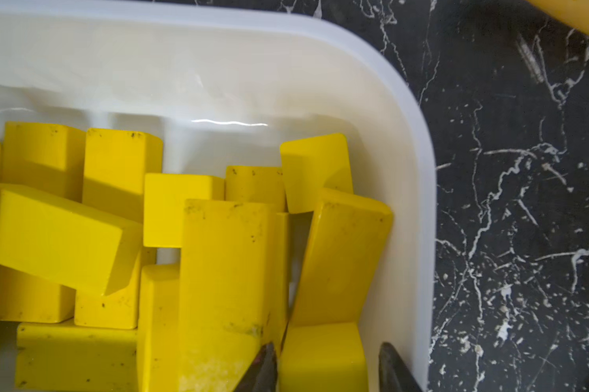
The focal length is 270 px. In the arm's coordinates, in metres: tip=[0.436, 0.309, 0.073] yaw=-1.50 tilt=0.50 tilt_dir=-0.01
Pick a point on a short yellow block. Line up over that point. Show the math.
Short yellow block: at (323, 380)
Where the gripper would land: (330, 358)
Offset right in the image ≈ -0.002 m
Offset up in the image ≈ -0.003 m
Image right, in the arm's axes = (cos(yaw), sin(yaw)) = (cos(-1.50), sin(-1.50)) = (0.071, -0.997)
Image up, in the arm's axes = (-sin(yaw), cos(yaw)) = (0.997, 0.071)
Move = offset right · image right + offset up · image up = -0.002 · (0.071, -0.997) + (-0.003) · (0.997, 0.071) = (-0.003, 0.002) m
New position = tip + move = (0.436, 0.309) + (-0.003, 0.002) = (0.433, 0.311) m
Distance to move = √((-0.003)² + 0.002²) = 0.004 m
Lined up already (within 0.02 m)? 0.004 < 0.02, so yes
